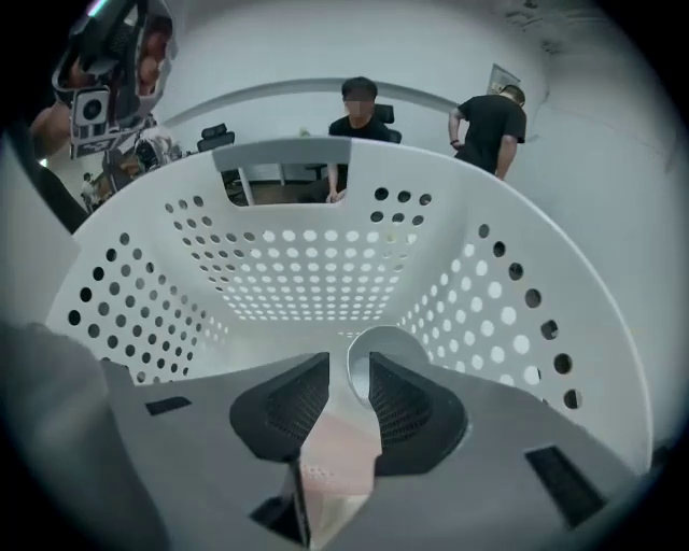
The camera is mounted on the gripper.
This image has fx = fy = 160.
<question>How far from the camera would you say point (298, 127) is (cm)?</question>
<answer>Around 167.7 centimetres</answer>
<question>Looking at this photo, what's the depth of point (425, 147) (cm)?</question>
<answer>Around 168.9 centimetres</answer>
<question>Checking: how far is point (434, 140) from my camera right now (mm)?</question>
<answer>Around 1587 millimetres</answer>
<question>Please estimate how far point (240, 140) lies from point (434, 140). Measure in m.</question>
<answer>Around 2.740 metres</answer>
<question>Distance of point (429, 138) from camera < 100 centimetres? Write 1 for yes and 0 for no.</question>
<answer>0</answer>
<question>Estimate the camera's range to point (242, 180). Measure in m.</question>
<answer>Around 1.404 metres</answer>
